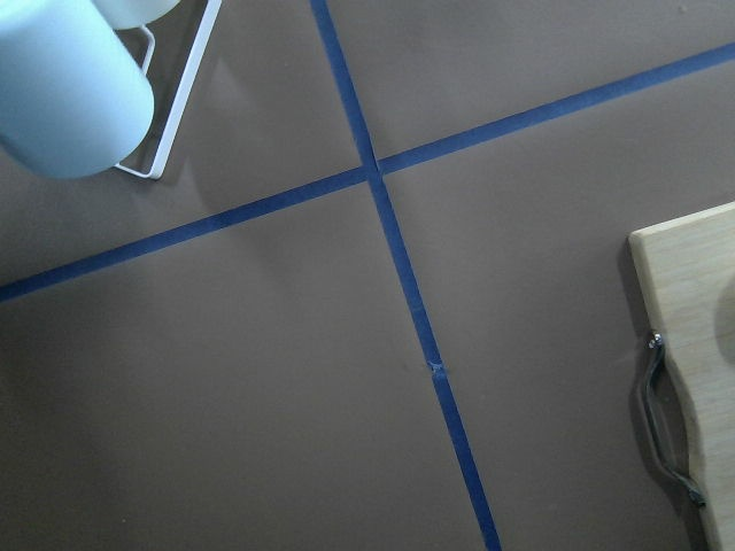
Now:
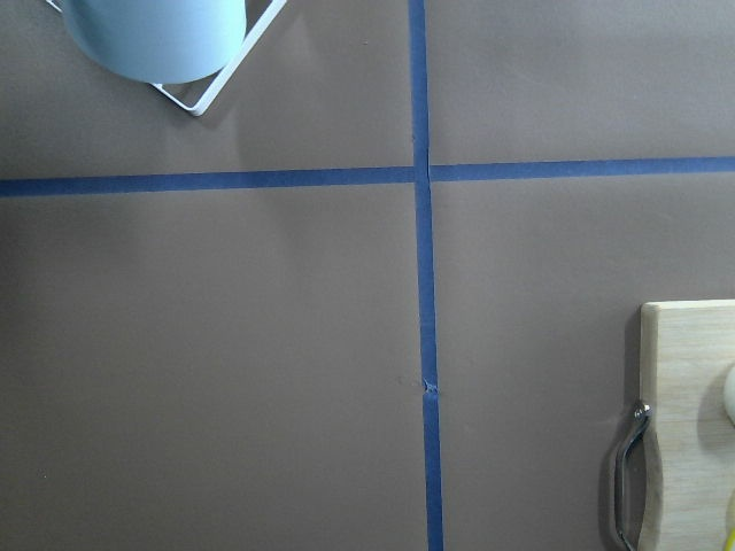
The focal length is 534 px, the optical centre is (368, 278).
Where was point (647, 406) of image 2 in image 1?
[658, 336]
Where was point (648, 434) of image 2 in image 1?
[668, 362]
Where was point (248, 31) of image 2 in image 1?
[174, 89]
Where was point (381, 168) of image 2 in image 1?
[333, 176]
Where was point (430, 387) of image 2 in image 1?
[436, 367]
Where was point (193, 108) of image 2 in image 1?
[149, 174]
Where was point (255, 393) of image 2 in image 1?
[277, 411]
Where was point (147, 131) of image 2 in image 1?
[120, 205]
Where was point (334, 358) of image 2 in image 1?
[339, 363]
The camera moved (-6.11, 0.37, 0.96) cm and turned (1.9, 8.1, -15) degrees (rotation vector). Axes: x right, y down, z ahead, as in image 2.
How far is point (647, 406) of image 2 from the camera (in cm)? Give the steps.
Same point in image 1: (658, 336)
Lens distortion: small
With the camera's turn undone = (658, 336) rotated by (-1.9, -8.1, 15) degrees = (544, 410)
Shift in x = 544 − 647 = -103 px
Pixels from centre = 544 − 368 = 176 px
Depth = (focal length × move right − pixels from centre × move ahead) / shift = (534 × (-6.11) − 176 × 0.96) / (-103) = (-3262.74 − 168.96) / (-103) = -3431.7 / (-103) = 33.3 cm
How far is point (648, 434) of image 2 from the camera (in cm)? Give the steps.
Same point in image 1: (668, 362)
Lens distortion: small
With the camera's turn undone = (668, 362) rotated by (-1.9, -8.1, 15) degrees = (546, 436)
Shift in x = 546 − 648 = -102 px
Pixels from centre = 546 − 368 = 178 px
Depth = (focal length × move right − pixels from centre × move ahead) / shift = (534 × (-6.11) − 178 × 0.96) / (-102) = (-3262.74 − 170.88) / (-102) = -3433.62 / (-102) = 33.7 cm
